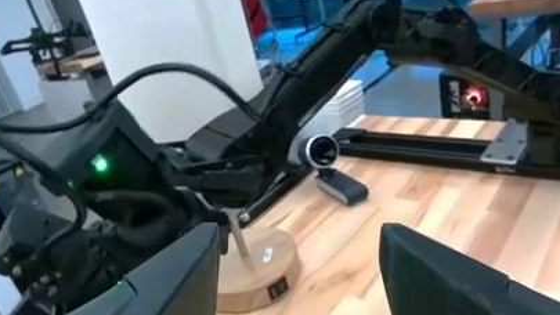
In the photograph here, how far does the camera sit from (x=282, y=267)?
0.558 m

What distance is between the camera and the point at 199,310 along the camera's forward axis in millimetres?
86

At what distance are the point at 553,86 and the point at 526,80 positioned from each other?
48mm

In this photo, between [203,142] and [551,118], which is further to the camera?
[551,118]

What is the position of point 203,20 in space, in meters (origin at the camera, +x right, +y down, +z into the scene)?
(-0.090, -0.161, 0.524)

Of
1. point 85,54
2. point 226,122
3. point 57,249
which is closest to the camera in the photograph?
point 57,249

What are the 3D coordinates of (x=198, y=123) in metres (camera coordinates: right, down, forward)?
(-0.083, -0.034, 0.451)

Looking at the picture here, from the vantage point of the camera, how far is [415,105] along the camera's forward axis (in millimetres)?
2975

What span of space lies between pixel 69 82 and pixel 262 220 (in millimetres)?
3259

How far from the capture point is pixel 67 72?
136.30 inches

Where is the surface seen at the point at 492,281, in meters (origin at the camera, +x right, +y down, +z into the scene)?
(0.035, 0.020, 0.074)

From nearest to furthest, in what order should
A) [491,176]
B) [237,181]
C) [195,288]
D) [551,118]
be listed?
[195,288] → [237,181] → [551,118] → [491,176]

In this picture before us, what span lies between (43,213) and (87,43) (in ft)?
12.379

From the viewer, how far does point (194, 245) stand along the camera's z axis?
92mm

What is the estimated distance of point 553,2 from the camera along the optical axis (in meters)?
1.696

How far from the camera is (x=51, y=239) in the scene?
31.0 cm

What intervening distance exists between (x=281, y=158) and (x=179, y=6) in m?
0.248

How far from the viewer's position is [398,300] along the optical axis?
9.4 cm

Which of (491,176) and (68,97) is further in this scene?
(68,97)

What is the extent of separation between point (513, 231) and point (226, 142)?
41.1cm

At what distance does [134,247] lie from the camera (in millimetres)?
333

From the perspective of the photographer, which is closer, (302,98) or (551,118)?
(302,98)

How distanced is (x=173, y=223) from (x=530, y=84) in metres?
0.492
